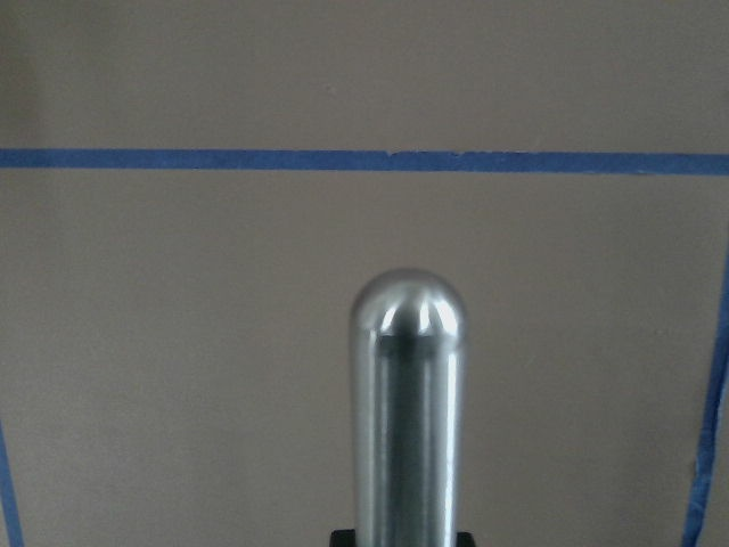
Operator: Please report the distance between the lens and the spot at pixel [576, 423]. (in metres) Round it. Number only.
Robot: 0.27
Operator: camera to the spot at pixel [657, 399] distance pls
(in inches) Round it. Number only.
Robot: 10
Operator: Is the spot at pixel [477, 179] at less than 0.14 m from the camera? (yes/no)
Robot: no
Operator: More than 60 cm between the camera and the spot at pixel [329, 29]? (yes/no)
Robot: no
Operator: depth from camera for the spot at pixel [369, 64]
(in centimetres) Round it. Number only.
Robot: 24
